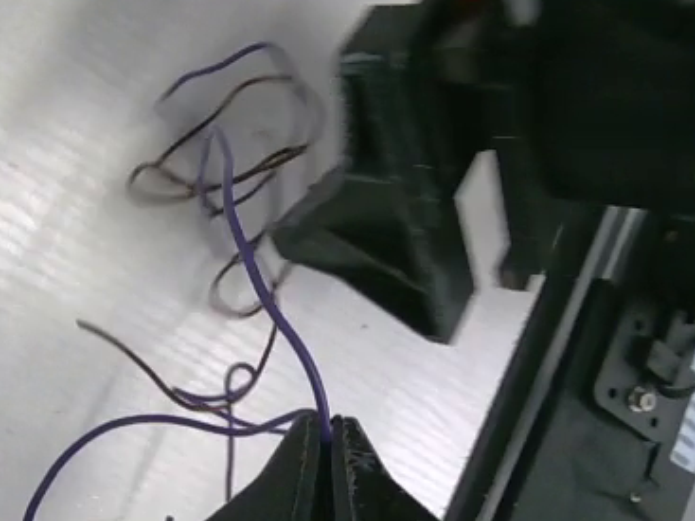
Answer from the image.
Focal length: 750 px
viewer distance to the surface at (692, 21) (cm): 18
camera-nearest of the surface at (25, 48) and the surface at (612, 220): surface at (25, 48)
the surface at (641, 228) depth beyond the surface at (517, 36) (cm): 23
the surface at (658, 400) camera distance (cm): 41
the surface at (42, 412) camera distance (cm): 24
